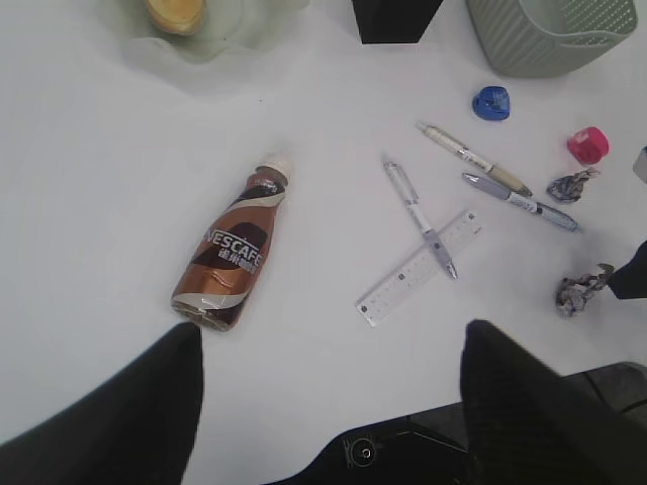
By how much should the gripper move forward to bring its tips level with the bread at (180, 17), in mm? Estimated 408 mm.
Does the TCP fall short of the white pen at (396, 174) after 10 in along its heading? Yes.
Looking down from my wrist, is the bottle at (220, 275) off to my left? Yes.
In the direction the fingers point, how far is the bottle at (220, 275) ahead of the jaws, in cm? About 25.7 cm along the axis.
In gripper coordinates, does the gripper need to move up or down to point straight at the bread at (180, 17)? In the gripper frame, pointing straight at the bread at (180, 17) requires the gripper to move up.
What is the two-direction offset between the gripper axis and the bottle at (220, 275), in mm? Aligning the claw with the bottle at (220, 275) in the end effector's frame takes 87 mm left and 108 mm down.
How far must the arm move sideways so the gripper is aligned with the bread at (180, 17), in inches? Maybe 5.5 in left.
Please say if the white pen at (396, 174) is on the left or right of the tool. From what I can see, right.
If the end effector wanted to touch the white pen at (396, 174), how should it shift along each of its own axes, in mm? Move the gripper 71 mm right, 63 mm down and 403 mm forward.
